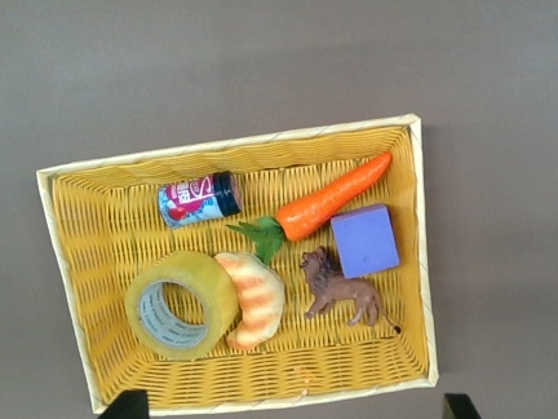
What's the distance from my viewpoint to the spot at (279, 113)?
Close to 55.8cm.
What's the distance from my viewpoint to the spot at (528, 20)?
Close to 51.2cm.
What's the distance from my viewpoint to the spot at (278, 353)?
Close to 59.6cm.
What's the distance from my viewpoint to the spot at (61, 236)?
Close to 54.7cm.
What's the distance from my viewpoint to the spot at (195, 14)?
Close to 55.2cm.
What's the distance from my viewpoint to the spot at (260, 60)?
Close to 55.2cm.
